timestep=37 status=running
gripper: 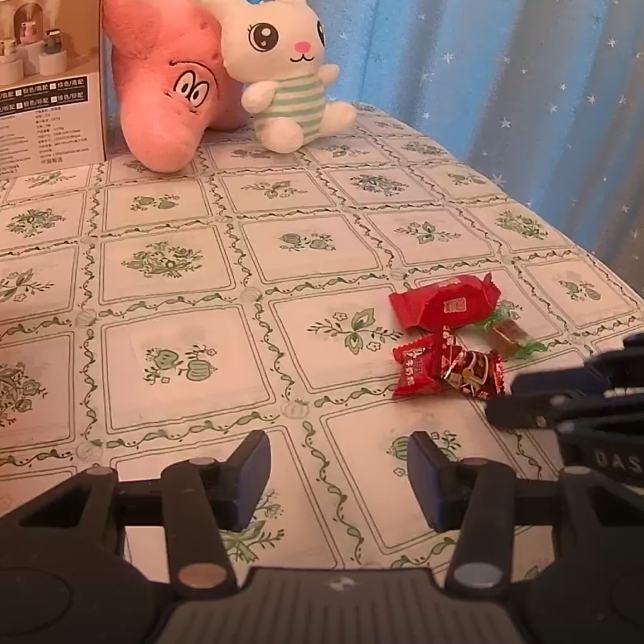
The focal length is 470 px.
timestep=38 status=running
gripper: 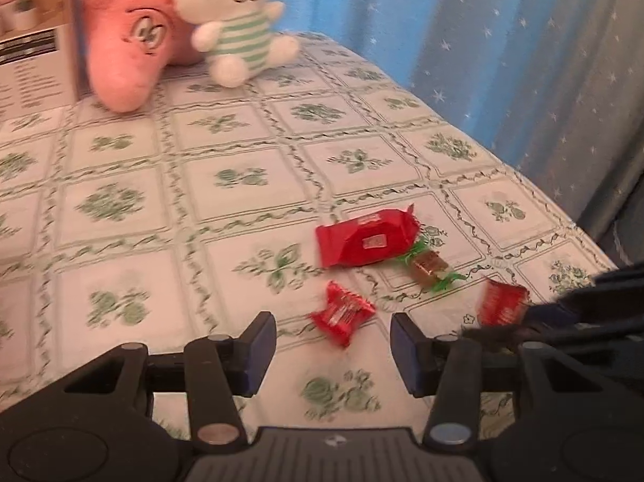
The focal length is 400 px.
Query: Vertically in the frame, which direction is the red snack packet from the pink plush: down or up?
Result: down
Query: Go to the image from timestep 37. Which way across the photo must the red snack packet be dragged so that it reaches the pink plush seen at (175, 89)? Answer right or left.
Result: left
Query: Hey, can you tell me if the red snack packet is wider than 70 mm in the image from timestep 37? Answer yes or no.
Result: no
